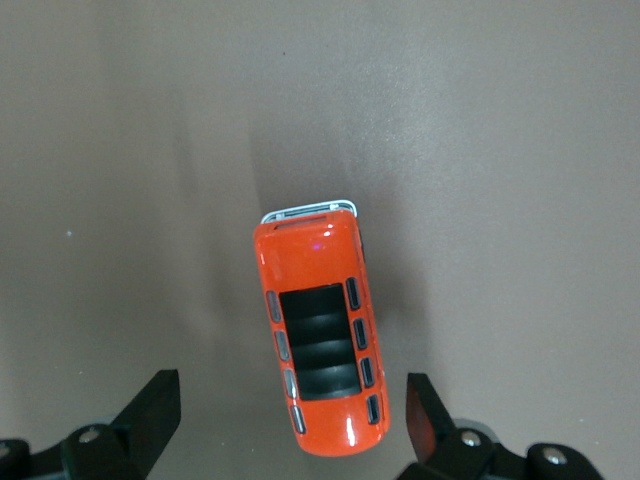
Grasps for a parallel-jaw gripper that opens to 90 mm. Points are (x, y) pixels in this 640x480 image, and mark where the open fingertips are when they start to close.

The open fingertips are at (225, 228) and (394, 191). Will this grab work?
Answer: No

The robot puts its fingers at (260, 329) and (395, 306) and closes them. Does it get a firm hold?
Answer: Yes

